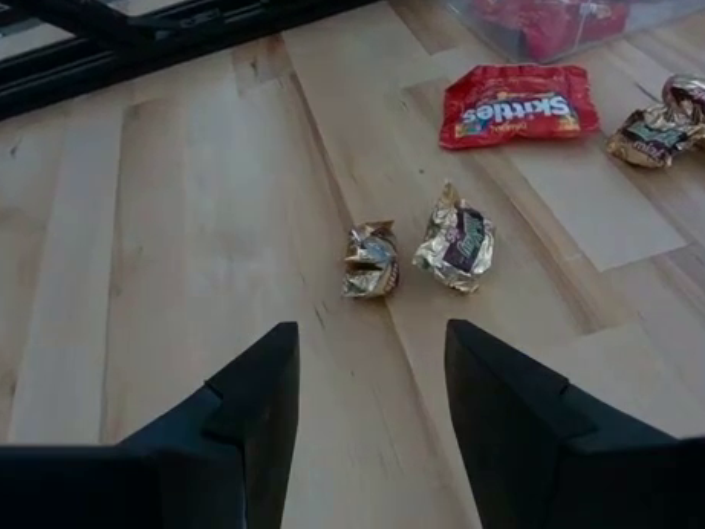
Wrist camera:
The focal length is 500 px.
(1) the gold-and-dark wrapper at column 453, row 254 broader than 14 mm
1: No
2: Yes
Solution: 2
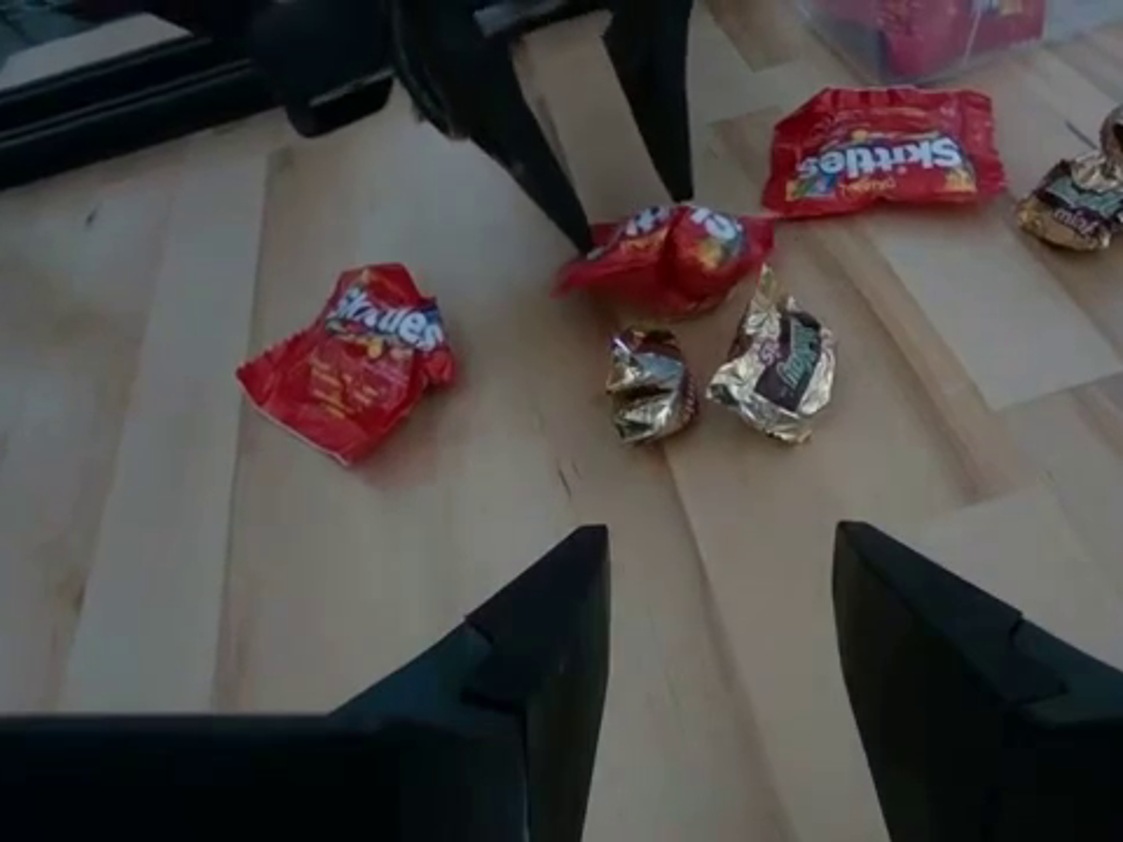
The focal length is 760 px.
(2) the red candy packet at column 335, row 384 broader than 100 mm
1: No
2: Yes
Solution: 1
